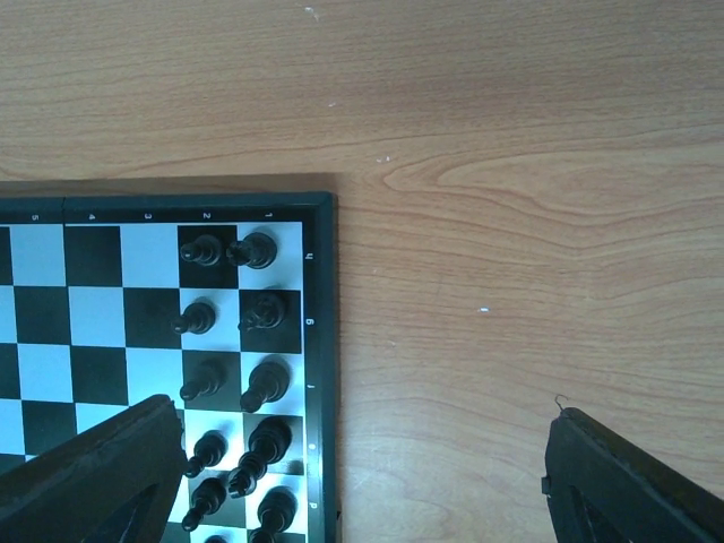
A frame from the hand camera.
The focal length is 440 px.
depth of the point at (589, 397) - 9 in
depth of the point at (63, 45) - 9 in
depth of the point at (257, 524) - 9 in
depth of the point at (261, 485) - 9 in
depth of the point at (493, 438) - 9 in
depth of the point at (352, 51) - 9 in
